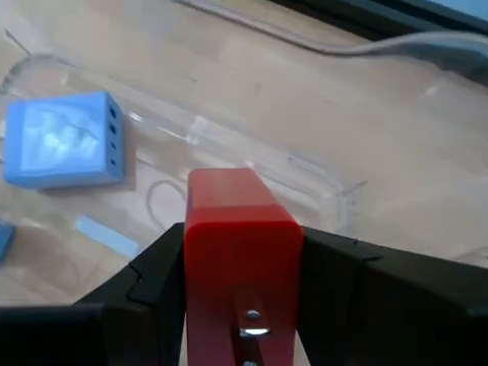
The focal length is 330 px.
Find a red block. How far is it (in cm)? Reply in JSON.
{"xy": [242, 229], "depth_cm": 7.5}
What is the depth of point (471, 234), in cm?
17.0
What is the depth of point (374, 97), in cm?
18.9
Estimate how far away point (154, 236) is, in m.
0.185
